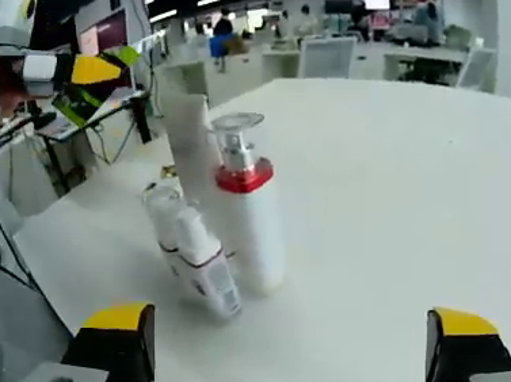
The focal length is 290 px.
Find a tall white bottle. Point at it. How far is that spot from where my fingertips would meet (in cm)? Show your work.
Where the fingertips would meet: pixel (304, 295), depth ≈ 12.8 cm
Tall white bottle: pixel (250, 218), depth ≈ 21.4 cm
Forward = object depth - fingertip depth = 21.4 - 12.8 = 8.6 cm
Right of the fingertips ≈ -3.5 cm
Down from the fingertips ≈ -2.5 cm
Distance = √(forward² + right² + down²) = √(8.6² + (-3.5)² + (-2.5)²) = 9.6 cm
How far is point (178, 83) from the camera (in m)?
3.459
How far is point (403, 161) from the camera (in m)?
0.464
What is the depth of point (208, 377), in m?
0.188
